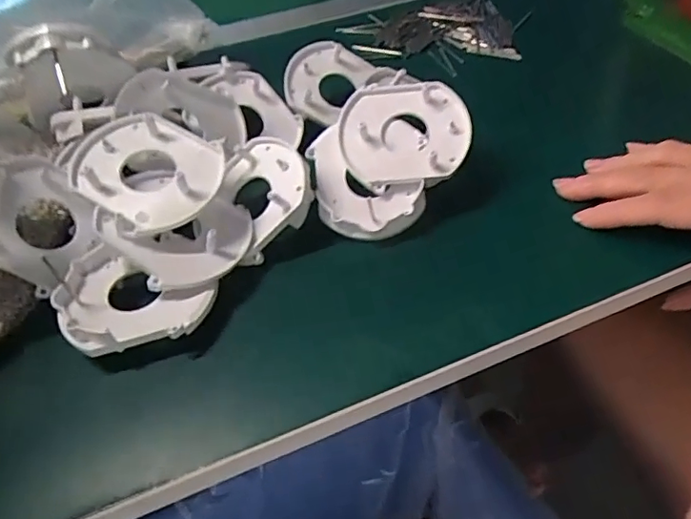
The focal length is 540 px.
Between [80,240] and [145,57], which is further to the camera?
[145,57]

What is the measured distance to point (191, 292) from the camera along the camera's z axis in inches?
9.96

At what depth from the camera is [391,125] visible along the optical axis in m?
0.29

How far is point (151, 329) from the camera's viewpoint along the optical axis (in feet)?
0.80

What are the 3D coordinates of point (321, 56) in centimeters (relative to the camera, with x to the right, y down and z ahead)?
(-1.5, -13.5, 36.0)

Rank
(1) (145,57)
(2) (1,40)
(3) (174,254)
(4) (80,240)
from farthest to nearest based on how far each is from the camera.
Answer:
(1) (145,57) > (2) (1,40) > (4) (80,240) > (3) (174,254)

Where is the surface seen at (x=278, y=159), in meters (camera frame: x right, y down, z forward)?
(-0.035, -0.052, 0.286)

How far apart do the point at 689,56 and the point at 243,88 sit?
31.5 cm

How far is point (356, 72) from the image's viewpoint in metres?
0.36

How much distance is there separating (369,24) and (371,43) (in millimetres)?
28

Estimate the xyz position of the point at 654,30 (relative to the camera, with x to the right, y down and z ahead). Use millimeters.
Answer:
(238, -177, 397)

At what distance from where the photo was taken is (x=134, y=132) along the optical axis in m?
0.28

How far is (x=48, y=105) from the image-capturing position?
1.074 feet

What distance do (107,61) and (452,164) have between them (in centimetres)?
21.2

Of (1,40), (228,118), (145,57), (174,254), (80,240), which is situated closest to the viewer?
(174,254)

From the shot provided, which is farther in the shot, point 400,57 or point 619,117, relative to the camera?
point 619,117

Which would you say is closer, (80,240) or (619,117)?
(80,240)

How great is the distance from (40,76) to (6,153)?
5.0 cm

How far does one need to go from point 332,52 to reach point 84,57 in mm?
148

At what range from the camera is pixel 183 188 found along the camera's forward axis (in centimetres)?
26.2

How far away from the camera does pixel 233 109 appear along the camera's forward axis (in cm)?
32.1

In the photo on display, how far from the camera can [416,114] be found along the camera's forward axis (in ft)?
0.96

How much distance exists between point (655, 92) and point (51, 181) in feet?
1.55
